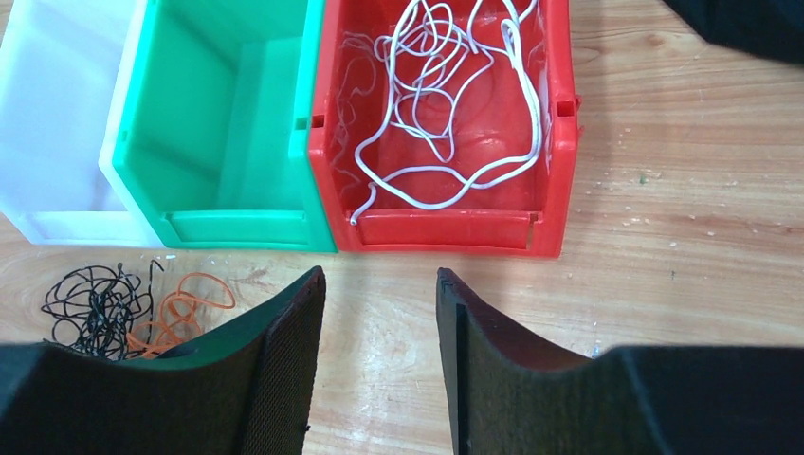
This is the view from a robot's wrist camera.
Stitching this image onto the right end of a panorama, would the green bin seen at x=210, y=163 sit nearer the stitch line than the far edge?
A. yes
B. no
=> A. yes
To centre the white plastic bin seen at x=57, y=174 in a zoomed-in view, which direction should the view window pan, left or right?
A. right
B. left
=> B. left
